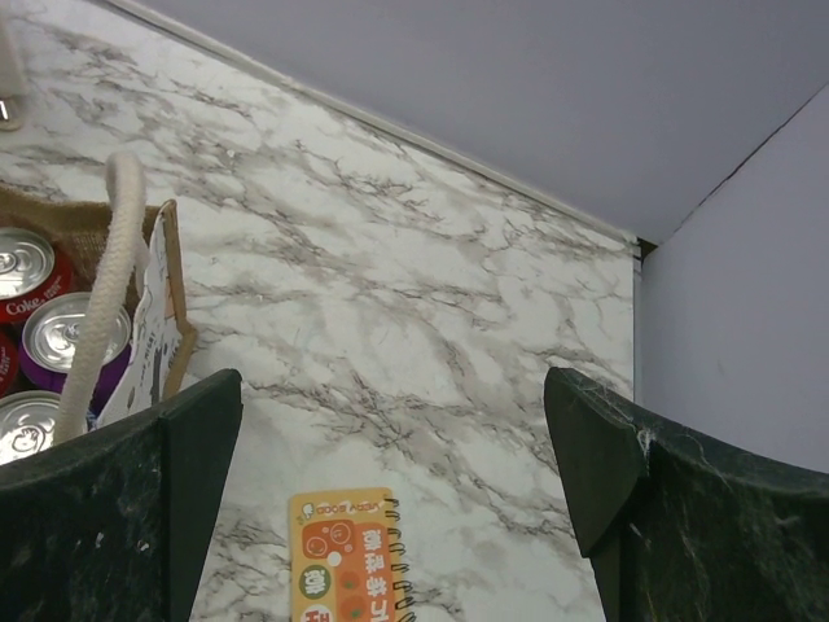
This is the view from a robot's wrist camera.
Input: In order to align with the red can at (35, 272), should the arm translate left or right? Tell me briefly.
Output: Confirmed: left.
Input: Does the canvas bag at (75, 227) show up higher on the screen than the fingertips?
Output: Yes.
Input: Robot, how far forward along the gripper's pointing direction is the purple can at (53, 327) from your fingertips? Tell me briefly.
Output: The purple can at (53, 327): 10.2 cm.
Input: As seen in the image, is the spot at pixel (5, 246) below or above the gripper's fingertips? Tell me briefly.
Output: The spot at pixel (5, 246) appears above the gripper's fingertips in the image.
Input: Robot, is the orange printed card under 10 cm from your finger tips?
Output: no
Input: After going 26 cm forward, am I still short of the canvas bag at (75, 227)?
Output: no
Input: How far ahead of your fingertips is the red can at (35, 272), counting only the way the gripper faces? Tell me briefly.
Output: Estimated 13.6 cm.
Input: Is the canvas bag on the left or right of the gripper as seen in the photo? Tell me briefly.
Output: Looks like left.
